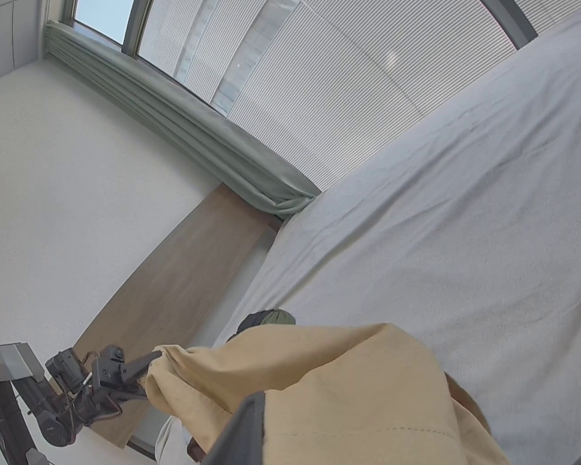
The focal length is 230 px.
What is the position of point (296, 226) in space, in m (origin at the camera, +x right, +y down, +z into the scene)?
(0.033, -0.032, 1.233)

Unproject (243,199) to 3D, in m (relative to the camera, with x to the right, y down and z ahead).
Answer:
(-0.294, -0.209, 1.468)

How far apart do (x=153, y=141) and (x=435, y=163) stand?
1556mm

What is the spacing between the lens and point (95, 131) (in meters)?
1.15

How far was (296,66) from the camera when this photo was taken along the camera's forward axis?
1.10 m

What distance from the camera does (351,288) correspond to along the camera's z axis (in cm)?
48.6

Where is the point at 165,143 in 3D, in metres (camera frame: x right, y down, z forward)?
(-0.812, -0.616, 1.412)

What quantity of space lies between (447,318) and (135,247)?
1.22m

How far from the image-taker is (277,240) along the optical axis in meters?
1.36

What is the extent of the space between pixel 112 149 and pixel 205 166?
1.941 ft

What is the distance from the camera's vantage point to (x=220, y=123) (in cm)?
124.8

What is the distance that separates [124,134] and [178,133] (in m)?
0.39

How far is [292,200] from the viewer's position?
1406mm

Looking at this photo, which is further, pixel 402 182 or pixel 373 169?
pixel 373 169

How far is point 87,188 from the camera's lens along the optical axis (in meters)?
0.99

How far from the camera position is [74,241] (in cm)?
83.9

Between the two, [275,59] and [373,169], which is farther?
[275,59]

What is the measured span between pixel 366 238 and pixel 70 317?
3.783 ft

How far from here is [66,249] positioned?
803mm

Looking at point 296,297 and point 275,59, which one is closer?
point 296,297

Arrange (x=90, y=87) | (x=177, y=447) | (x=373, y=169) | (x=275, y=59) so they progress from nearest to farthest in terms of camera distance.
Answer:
(x=177, y=447) < (x=373, y=169) < (x=275, y=59) < (x=90, y=87)

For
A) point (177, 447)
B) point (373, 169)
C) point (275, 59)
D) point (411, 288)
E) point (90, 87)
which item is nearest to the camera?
point (411, 288)

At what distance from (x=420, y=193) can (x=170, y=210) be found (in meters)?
1.20
